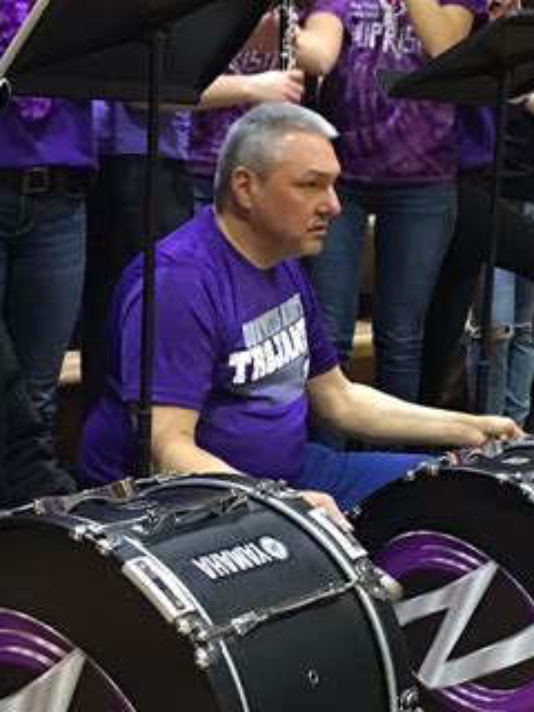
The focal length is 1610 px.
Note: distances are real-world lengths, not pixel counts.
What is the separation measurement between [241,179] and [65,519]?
1.10 metres

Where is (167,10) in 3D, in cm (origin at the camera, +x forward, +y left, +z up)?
(251, 15, 53)

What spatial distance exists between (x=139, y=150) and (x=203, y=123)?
327mm

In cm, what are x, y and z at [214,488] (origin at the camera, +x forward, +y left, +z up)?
(213, 7, -18)

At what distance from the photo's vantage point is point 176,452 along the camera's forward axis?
2.65m

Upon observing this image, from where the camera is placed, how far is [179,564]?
74.0 inches

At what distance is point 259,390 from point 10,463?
62 cm

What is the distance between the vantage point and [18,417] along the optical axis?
2.39 m

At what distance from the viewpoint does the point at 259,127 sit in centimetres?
288

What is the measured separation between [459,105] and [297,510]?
1894mm

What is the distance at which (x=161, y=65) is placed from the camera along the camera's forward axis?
257 centimetres

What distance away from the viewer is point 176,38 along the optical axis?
8.84ft

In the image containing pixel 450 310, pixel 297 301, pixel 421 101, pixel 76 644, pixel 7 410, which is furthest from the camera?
pixel 450 310

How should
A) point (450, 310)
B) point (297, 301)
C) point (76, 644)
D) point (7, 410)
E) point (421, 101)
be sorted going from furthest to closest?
point (450, 310)
point (421, 101)
point (297, 301)
point (7, 410)
point (76, 644)

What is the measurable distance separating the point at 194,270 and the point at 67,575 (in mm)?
1007

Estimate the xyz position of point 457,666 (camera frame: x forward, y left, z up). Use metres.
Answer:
(2.73, -0.32, -0.53)

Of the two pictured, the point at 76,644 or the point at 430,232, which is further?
the point at 430,232

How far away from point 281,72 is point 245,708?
1.70m

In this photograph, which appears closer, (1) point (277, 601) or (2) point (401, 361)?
(1) point (277, 601)

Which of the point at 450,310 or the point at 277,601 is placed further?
the point at 450,310

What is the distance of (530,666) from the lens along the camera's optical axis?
2.70 m

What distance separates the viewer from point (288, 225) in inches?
113

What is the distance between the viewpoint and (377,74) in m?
3.59
